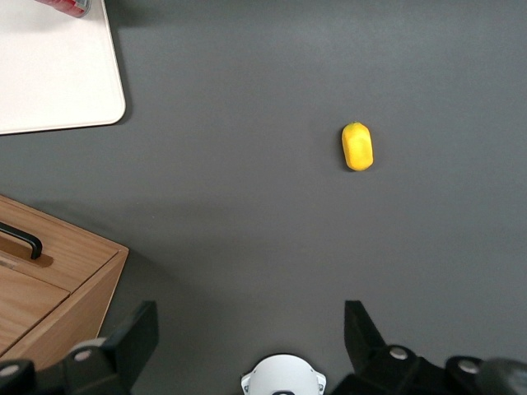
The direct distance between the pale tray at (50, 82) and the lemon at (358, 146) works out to 20.7 inches.
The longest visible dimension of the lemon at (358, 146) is 3.2 inches.
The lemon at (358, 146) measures 2.0 inches across.
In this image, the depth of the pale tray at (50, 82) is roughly 20.9 inches.
